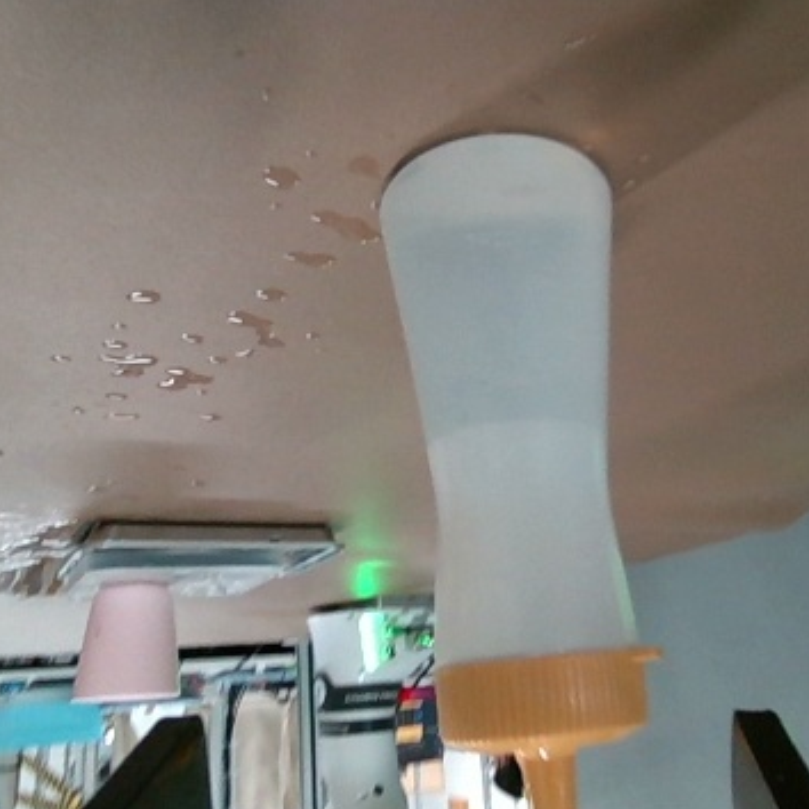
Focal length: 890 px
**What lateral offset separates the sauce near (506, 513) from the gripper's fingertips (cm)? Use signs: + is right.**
0.5

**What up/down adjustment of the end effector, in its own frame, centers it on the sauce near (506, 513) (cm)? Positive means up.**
2.6

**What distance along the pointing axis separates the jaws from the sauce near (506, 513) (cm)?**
5.7

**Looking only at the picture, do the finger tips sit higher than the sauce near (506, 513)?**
no

